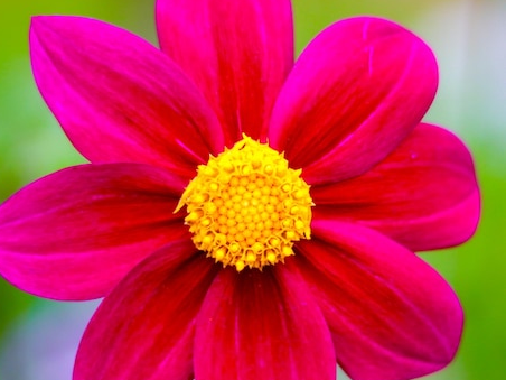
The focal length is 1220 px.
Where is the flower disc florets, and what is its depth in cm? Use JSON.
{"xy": [247, 206], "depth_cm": 16.1}
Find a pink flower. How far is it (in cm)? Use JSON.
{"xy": [239, 207], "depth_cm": 16.1}
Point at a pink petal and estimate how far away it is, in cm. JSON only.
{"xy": [264, 373], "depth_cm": 16.5}
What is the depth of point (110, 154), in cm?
16.3
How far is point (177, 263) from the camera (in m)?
0.16
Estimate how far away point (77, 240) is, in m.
0.16
